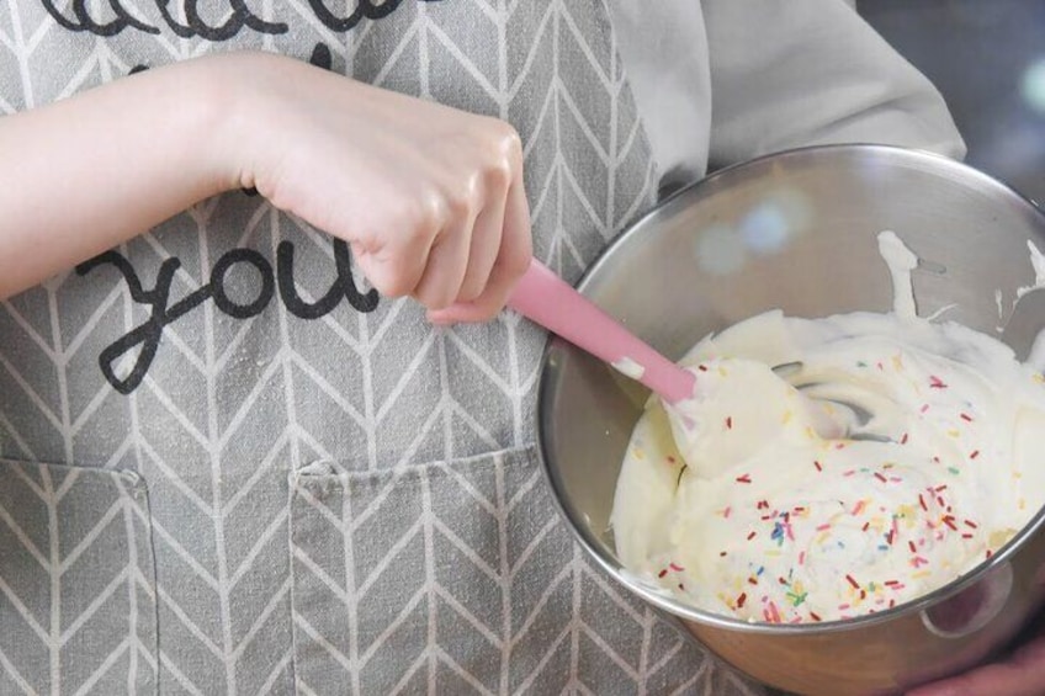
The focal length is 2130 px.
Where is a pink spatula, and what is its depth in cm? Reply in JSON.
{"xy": [597, 333], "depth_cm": 73.1}
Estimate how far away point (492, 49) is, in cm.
71.7
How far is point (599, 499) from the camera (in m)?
0.759
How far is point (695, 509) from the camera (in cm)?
76.0
